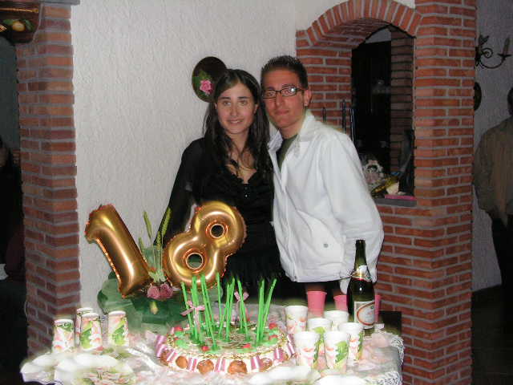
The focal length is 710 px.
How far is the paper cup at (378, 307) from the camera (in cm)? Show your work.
Endpoints: (378, 293), (375, 322)
True span ~ 9.9 cm
Span in pixels = sqrt((378 - 375)**2 + (322 - 293)**2) = 29 px
Distance = focal length * true span / span in pixels = 710 * 9.9 / 29 = 242.4 cm
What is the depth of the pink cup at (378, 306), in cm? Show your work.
Endpoints: (378, 293), (375, 322)
True span ~ 9.9 cm
Span in pixels = sqrt((378 - 375)**2 + (322 - 293)**2) = 29 px
Distance = focal length * true span / span in pixels = 710 * 9.9 / 29 = 242.4 cm
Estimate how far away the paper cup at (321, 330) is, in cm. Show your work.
Endpoints: (319, 317), (319, 357)
True span ~ 11.7 cm
Span in pixels = 357 - 317 = 40 px
Distance = focal length * true span / span in pixels = 710 * 11.7 / 40 = 207.7 cm
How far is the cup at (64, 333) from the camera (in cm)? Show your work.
Endpoints: (63, 318), (62, 351)
True span ~ 10.2 cm
Span in pixels = sqrt((63 - 62)**2 + (351 - 318)**2) = 33 px
Distance = focal length * true span / span in pixels = 710 * 10.2 / 33 = 219.5 cm
